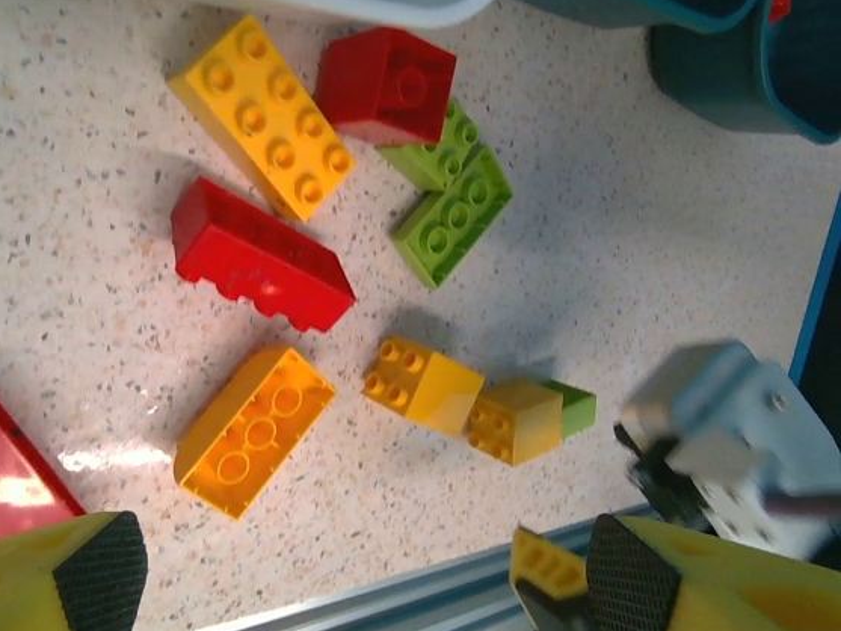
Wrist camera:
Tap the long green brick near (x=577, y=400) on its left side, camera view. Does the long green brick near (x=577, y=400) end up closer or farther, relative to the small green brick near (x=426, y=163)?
Farther.

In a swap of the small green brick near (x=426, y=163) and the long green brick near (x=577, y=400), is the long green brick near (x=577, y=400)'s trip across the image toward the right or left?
Left.

